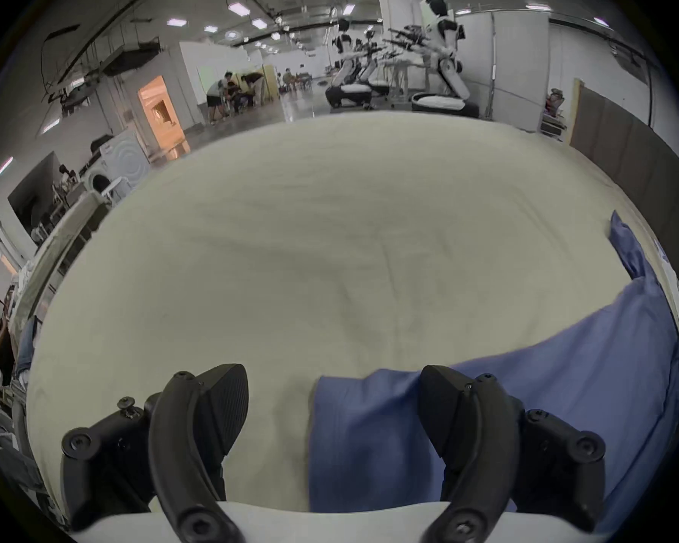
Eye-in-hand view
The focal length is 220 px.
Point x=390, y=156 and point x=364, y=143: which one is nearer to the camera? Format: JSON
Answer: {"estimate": "point x=390, y=156"}
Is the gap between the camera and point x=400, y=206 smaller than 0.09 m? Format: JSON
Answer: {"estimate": false}
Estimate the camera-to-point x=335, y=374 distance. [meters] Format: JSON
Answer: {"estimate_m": 0.118}
